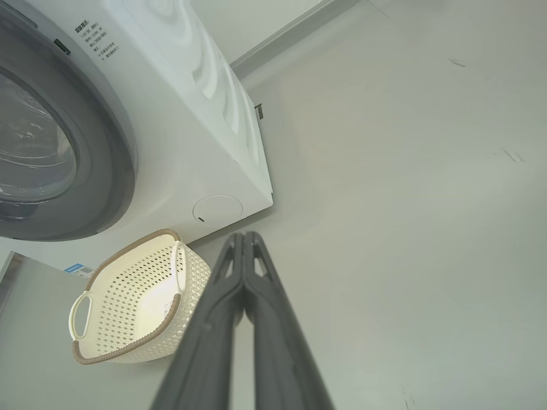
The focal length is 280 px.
Operator: Is pixel 102,41 less than 70 cm out from the lens? (Y/N)
Robot: Y
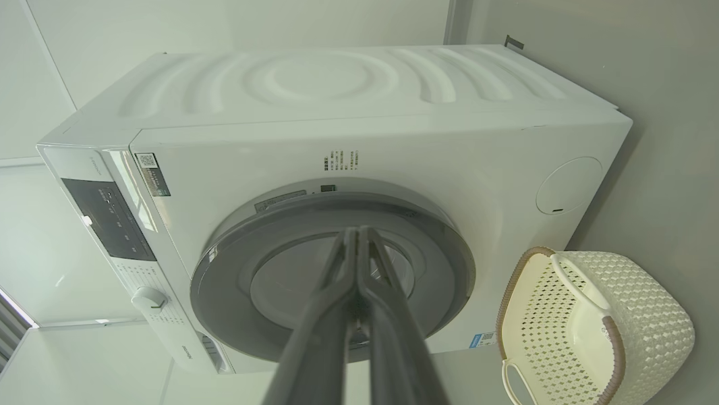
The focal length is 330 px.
Operator: Is pixel 130,325 less than 300 cm out from the lens? (Y/N)
Robot: Y
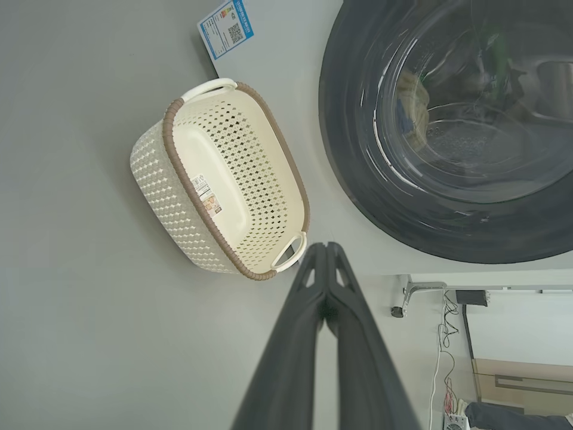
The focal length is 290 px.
Operator: Is pixel 320,106 less than 70 cm out from the lens? (Y/N)
Robot: Y
